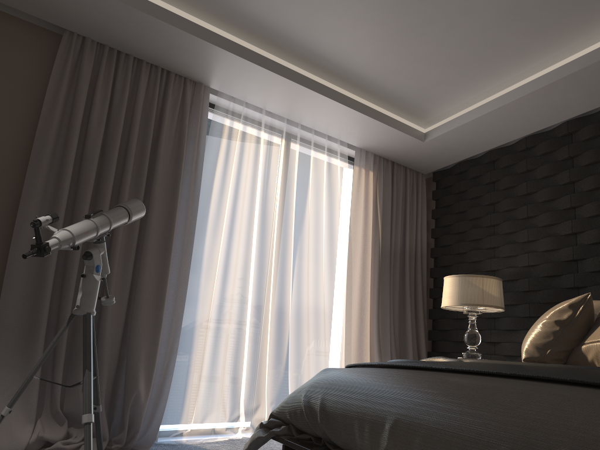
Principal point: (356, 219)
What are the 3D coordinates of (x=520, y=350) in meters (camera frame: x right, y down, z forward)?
(1.27, 1.01, 3.99)

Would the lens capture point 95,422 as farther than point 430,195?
No

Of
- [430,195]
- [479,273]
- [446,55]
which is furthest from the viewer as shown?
[430,195]

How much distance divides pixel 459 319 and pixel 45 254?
11.2 ft

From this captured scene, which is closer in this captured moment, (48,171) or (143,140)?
(48,171)

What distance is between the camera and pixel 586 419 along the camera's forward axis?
1.22 m

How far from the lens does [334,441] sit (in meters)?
1.96

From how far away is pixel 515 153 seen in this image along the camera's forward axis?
4416 millimetres

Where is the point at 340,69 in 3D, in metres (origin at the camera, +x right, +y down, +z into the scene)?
(-0.12, -1.12, 3.85)

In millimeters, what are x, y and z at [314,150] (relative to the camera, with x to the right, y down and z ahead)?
(-373, -614, 4546)

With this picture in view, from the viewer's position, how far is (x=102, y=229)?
259 cm

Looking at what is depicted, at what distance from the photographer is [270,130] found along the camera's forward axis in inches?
167

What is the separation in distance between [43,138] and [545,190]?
3.51 m

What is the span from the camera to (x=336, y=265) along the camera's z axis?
4.47 m

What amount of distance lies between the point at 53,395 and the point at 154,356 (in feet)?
1.83

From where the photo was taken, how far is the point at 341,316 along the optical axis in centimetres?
444

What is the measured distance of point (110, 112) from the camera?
3.37m

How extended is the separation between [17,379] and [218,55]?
226 centimetres

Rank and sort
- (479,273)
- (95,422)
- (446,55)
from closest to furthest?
(95,422) < (446,55) < (479,273)

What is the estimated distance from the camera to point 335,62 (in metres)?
3.76

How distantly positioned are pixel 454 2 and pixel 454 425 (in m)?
2.46

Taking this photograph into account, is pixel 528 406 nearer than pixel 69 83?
Yes

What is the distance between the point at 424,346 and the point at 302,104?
8.13 ft
